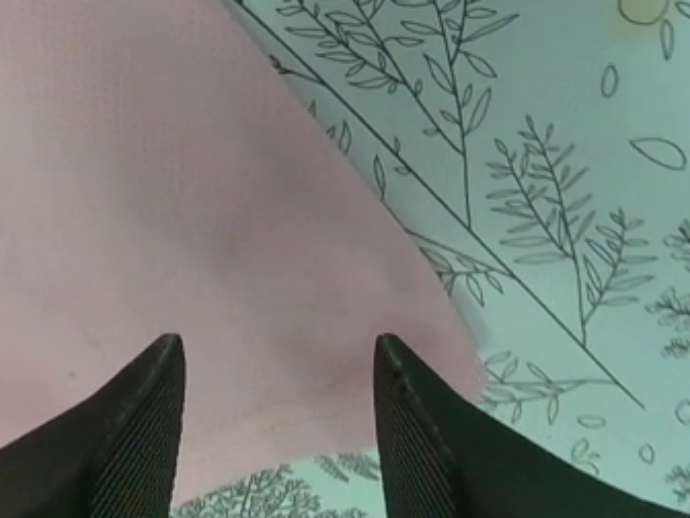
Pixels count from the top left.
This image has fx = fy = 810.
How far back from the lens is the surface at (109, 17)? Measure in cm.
About 14.0 cm.
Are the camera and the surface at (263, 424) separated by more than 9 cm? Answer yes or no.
Yes
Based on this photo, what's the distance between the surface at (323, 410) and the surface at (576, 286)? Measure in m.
Around 0.066 m.
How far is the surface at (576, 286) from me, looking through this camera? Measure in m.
That's 0.171 m.
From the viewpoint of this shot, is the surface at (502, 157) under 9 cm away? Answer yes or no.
No
